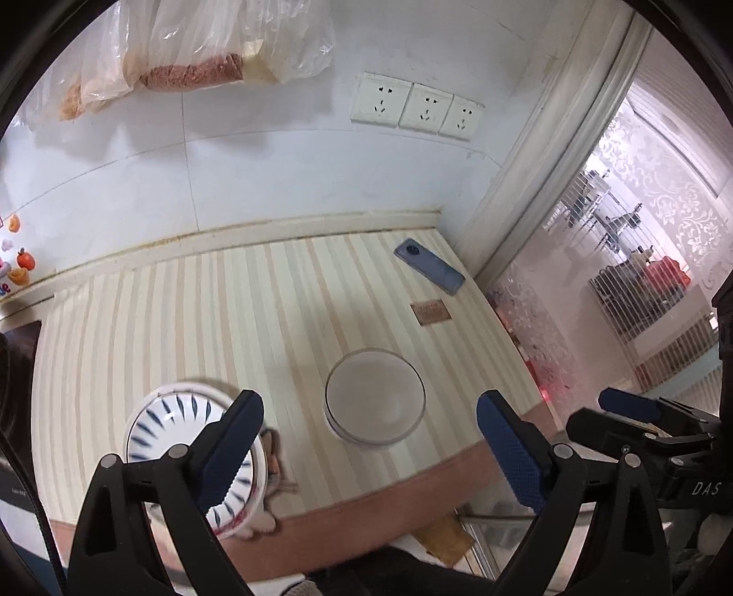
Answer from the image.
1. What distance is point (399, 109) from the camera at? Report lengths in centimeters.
38.2 centimeters.
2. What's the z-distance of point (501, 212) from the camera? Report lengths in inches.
20.9 inches.
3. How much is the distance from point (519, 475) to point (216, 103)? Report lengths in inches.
18.7 inches.
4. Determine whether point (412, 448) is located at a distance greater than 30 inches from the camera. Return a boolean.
False
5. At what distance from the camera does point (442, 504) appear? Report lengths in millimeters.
329 millimeters.
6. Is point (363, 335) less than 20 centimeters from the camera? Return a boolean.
False
